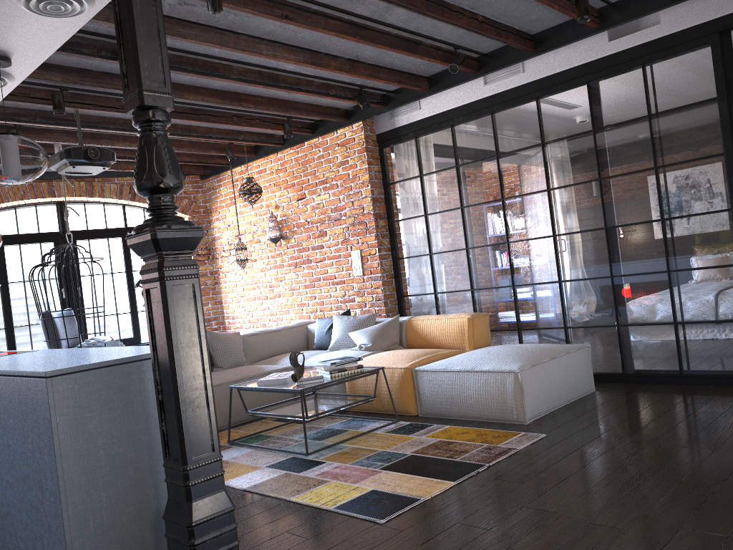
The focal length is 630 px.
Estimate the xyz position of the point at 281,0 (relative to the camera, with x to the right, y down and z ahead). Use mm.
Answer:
(-501, -1646, 3749)

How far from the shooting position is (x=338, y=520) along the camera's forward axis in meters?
2.73

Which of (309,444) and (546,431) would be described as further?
(309,444)

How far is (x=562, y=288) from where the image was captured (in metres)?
5.13

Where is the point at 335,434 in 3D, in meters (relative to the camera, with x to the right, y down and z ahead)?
(-0.21, 1.05, 4.29)

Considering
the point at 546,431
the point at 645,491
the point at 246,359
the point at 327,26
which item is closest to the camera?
the point at 645,491

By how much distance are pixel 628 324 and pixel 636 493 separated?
7.80 ft

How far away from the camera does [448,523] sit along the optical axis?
8.39ft

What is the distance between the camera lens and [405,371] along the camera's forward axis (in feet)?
15.1

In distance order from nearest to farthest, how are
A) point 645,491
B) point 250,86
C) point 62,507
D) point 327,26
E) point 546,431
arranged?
point 62,507, point 645,491, point 546,431, point 327,26, point 250,86

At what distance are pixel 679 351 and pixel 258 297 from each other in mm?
4702

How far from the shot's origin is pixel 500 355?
14.3 ft

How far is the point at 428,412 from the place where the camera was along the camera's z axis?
4.50m

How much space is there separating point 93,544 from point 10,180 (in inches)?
80.0

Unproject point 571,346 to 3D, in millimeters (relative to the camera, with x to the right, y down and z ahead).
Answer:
(1490, 488, 4612)

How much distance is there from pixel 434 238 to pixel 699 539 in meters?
4.05

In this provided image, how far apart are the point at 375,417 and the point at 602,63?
3.11m

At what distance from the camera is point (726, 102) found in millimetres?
4206

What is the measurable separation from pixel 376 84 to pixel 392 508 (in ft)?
13.0

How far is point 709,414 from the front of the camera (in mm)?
3690

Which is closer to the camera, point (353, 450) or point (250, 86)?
point (353, 450)

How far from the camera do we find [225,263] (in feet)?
26.4

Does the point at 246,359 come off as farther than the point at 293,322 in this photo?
No
